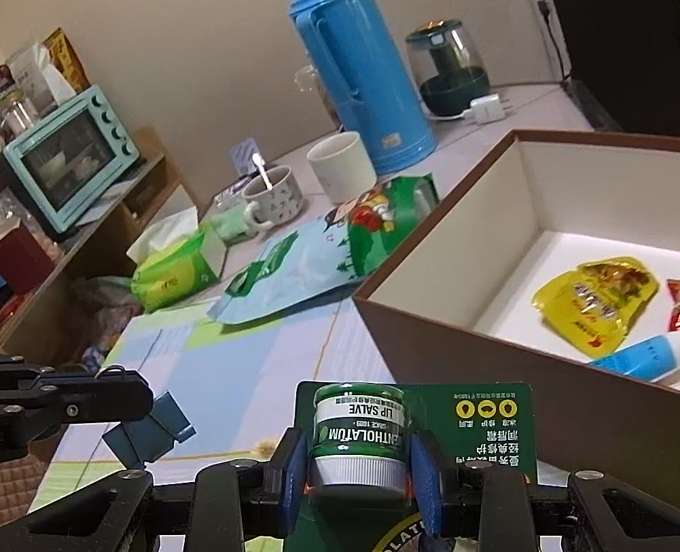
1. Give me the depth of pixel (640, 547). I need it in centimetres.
Around 5.6 centimetres.
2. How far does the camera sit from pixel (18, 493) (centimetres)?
The depth is 93.0 centimetres.
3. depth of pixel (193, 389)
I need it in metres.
About 0.546 metres from the camera.
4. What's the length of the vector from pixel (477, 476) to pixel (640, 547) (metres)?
About 0.041 metres.
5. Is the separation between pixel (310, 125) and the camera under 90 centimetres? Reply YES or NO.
NO
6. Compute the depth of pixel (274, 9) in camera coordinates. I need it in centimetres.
Estimated at 124.9 centimetres.
